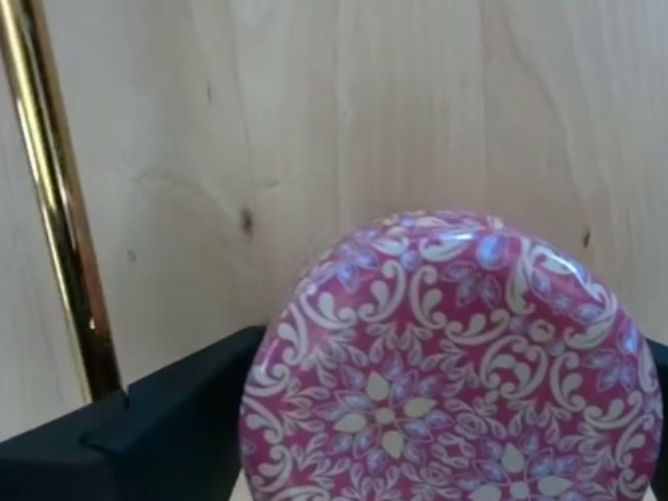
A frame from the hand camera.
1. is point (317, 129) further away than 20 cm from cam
no
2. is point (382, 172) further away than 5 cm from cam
yes
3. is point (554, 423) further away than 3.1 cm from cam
yes
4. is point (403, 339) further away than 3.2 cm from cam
yes
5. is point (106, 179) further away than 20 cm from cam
no
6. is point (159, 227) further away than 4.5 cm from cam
yes
